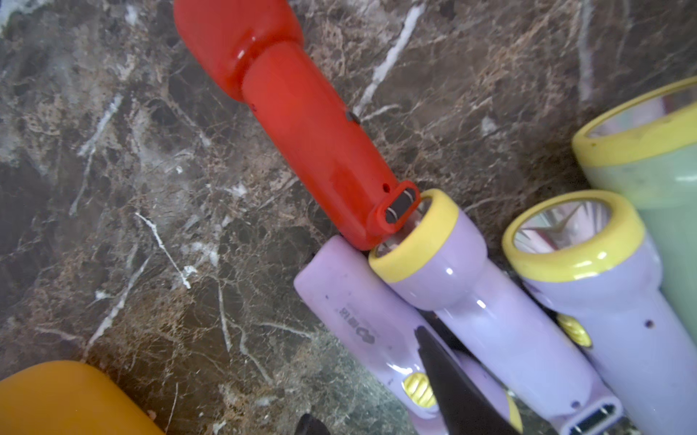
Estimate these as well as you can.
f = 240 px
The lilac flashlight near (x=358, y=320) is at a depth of 111 millimeters.
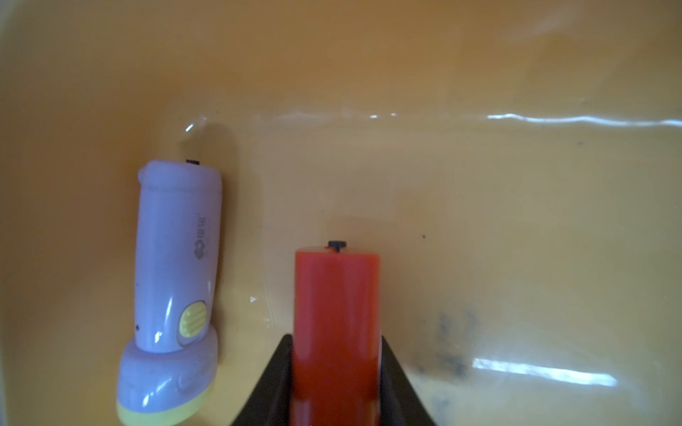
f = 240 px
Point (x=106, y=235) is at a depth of 124 millimeters.
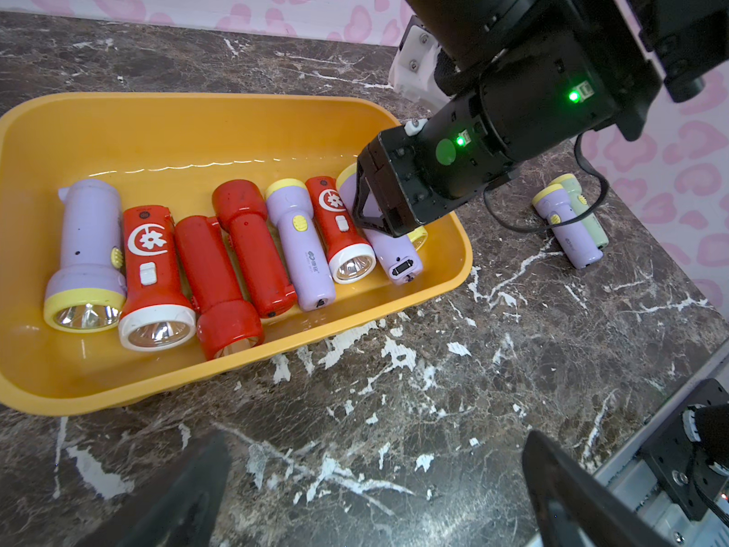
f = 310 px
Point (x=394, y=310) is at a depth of 241 millimeters.
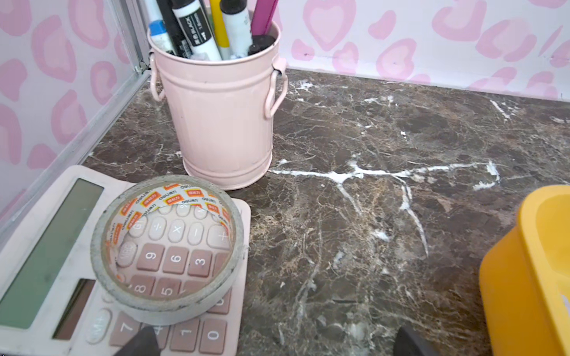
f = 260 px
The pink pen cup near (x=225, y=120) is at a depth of 194 millimeters.
